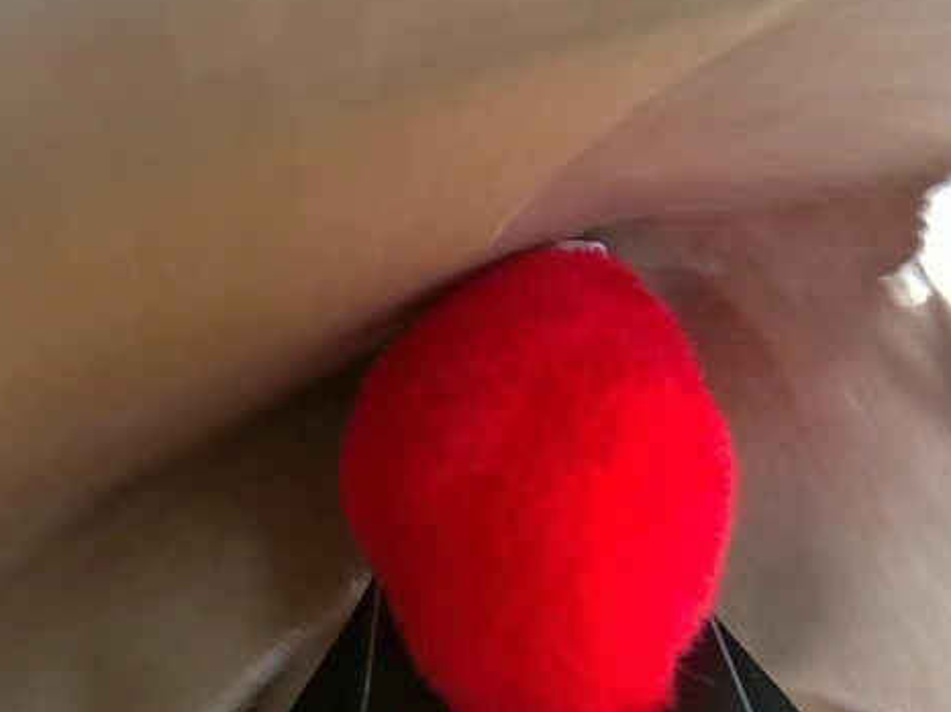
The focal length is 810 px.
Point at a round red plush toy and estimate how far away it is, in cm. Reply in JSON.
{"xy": [535, 478], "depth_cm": 6.2}
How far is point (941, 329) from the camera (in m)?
0.091
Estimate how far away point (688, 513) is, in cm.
6.6
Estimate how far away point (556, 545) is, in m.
0.062
